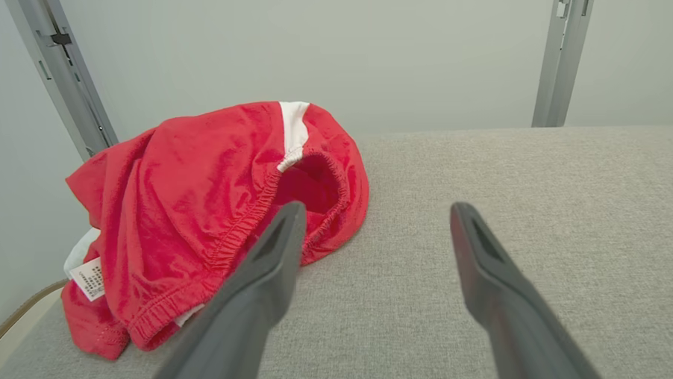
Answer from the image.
the gathered elastic hem at (246,221) depth (from camera) ... 280mm
the spot at pixel (502,312) depth ... 72mm
distant one of the spot at pixel (639,64), the spot at pixel (307,189) ... The spot at pixel (639,64)
